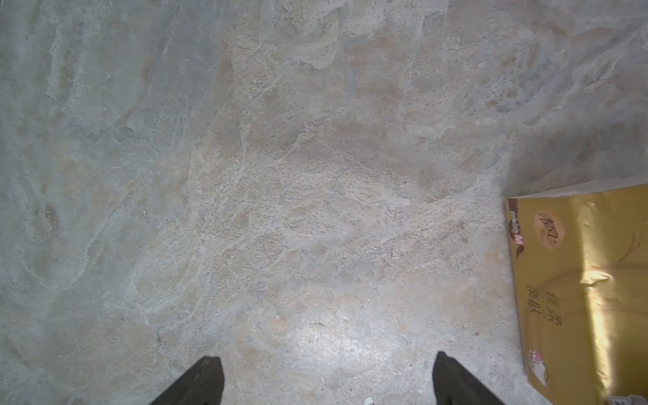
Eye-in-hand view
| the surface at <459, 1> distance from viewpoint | 219 millimeters |
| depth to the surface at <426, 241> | 223 millimeters |
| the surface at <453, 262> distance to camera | 221 millimeters |
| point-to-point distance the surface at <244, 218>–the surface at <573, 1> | 322 millimeters |
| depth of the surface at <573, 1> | 211 millimeters |
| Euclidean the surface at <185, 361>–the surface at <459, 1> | 386 millimeters |
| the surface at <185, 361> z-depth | 242 millimeters |
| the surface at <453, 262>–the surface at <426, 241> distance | 29 millimeters |
